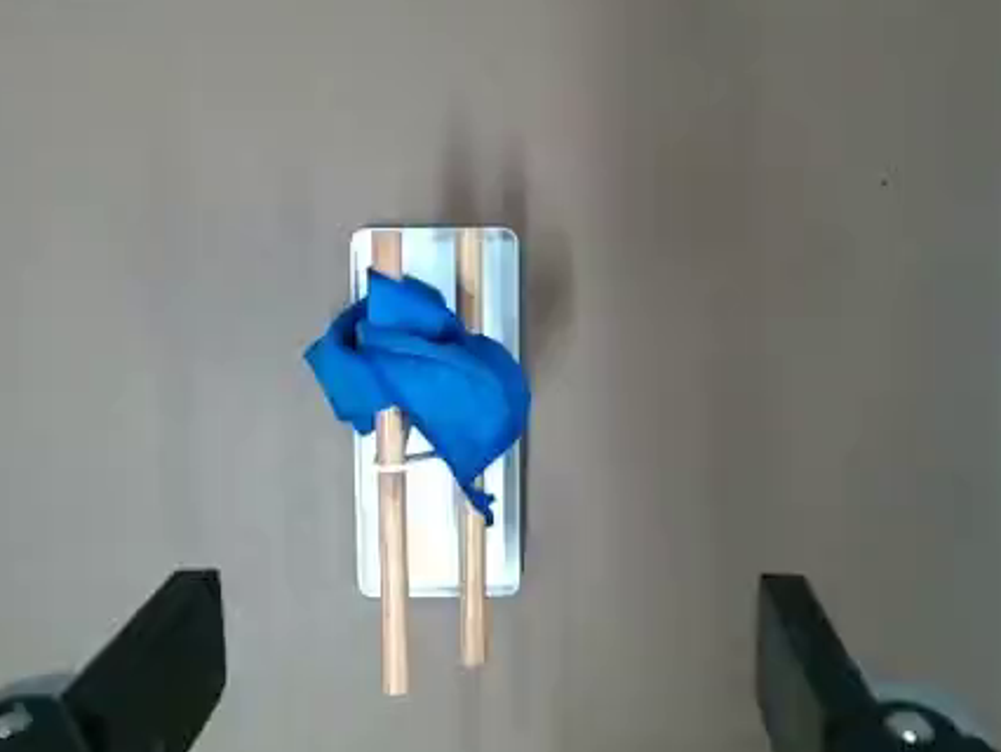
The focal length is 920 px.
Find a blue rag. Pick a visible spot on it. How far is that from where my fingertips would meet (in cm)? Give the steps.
Where the fingertips would meet: pixel (496, 588), depth ≈ 15.6 cm
Blue rag: pixel (419, 372), depth ≈ 44.3 cm
Ahead = object depth - fingertip depth = 44.3 - 15.6 = 28.7 cm
Right of the fingertips ≈ -5.2 cm
Down from the fingertips ≈ -1.2 cm
Distance = sqrt(ahead^2 + right^2 + down^2) = sqrt(28.7^2 + (-5.2)^2 + (-1.2)^2) = 29.2 cm
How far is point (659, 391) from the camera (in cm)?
60.2
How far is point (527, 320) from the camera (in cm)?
59.7
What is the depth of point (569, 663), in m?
0.613
